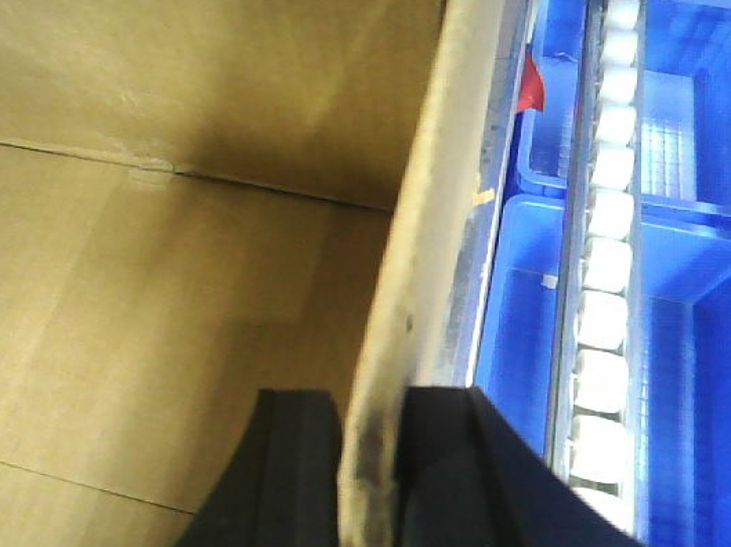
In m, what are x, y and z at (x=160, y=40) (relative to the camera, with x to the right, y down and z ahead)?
(-0.075, -0.085, 0.248)

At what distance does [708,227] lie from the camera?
32.16 inches

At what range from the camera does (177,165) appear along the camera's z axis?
33.8cm

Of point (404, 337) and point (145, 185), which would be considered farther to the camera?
point (145, 185)

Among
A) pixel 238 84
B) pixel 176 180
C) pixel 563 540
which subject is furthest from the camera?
pixel 176 180

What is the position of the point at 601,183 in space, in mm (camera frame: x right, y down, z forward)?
(147, -57, 427)

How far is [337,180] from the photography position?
315 mm

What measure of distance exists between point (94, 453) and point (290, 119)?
16.1 cm

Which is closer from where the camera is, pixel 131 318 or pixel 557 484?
pixel 557 484

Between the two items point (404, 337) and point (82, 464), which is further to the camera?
point (82, 464)

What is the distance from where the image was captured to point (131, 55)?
0.859ft

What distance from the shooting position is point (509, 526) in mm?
77

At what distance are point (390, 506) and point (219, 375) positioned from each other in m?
0.216

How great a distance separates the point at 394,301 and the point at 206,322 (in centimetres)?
21.8

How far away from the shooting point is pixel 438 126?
0.374 ft

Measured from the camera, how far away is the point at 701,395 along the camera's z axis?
3.003 ft

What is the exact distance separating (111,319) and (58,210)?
0.222ft

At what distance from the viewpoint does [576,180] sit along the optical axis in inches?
17.11

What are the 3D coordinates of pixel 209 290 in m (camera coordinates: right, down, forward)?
(-0.071, 0.008, 0.312)

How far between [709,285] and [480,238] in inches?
27.17

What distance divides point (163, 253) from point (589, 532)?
27.4 centimetres

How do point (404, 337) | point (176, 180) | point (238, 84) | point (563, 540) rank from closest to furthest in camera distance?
point (563, 540) < point (404, 337) < point (238, 84) < point (176, 180)

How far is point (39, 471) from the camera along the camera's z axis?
287 millimetres
